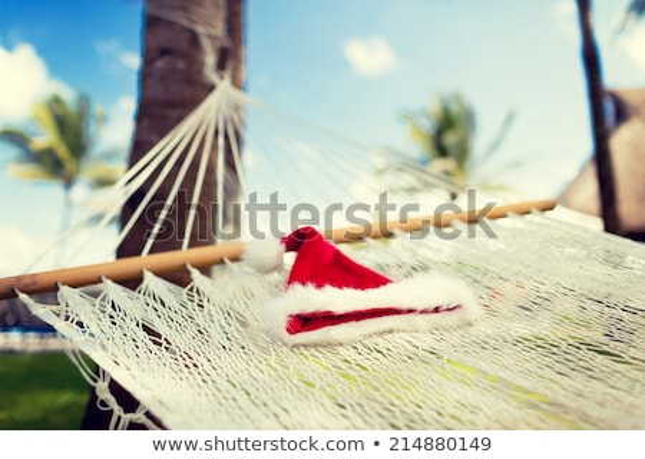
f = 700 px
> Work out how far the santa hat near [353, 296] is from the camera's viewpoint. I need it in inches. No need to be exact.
approx. 37 in
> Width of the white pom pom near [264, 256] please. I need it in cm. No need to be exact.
approx. 6 cm
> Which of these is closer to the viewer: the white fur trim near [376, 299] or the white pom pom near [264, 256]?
the white fur trim
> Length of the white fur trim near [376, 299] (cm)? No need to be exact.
approx. 28 cm
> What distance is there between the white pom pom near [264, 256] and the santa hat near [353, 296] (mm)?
approx. 199 mm
